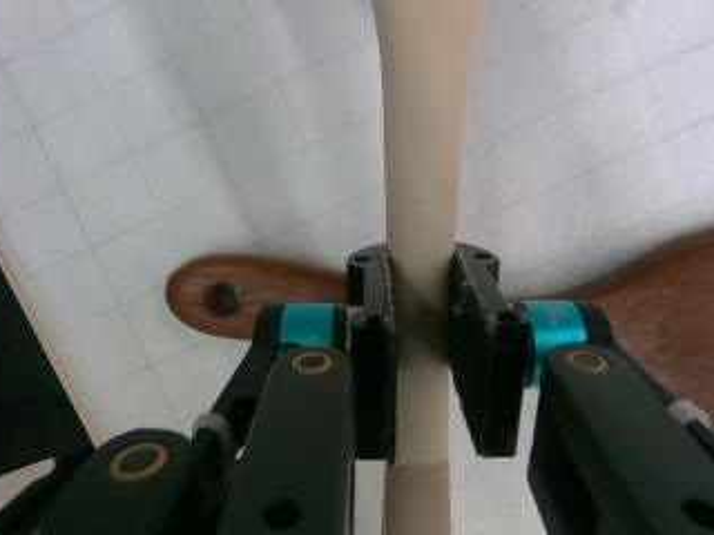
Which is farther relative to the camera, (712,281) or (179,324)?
(179,324)

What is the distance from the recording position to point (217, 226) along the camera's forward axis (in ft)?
0.47

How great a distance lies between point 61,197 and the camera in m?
0.15

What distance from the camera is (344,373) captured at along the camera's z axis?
0.06 meters

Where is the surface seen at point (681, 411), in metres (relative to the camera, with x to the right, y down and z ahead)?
(0.039, 0.017, 0.057)

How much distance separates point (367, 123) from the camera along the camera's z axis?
139 millimetres

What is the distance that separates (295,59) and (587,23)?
0.08 metres

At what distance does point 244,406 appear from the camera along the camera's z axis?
6.5 cm

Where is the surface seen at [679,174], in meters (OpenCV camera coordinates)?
(0.092, -0.026, 0.135)

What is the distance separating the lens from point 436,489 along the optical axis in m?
0.10

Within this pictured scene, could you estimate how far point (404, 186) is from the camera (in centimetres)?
8.1

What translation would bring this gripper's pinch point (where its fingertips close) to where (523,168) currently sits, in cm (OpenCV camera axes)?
(3.6, -3.5, 2.5)

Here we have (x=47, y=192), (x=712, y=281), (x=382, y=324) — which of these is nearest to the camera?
(x=382, y=324)

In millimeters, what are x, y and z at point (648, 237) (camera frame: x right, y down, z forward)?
(84, -9, 137)

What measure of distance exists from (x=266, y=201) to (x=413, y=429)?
8.0cm

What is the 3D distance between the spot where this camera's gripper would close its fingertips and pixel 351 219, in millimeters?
38

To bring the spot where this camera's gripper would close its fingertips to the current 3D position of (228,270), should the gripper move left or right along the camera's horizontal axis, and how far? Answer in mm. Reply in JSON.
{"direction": "left", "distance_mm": 46}

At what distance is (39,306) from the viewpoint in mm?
152

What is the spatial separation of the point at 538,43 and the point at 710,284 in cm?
8.0

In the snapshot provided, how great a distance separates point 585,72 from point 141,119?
12.8 cm

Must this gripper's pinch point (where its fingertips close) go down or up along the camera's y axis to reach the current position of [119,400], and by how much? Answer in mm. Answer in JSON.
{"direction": "down", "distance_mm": 35}

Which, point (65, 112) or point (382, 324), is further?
point (65, 112)

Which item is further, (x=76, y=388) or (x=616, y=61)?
(x=76, y=388)

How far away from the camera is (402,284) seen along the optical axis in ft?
0.29

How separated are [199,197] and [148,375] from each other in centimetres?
5.8

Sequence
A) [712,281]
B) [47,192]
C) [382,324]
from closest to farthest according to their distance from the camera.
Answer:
[382,324] < [712,281] < [47,192]

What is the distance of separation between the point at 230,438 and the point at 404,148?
1.98 inches
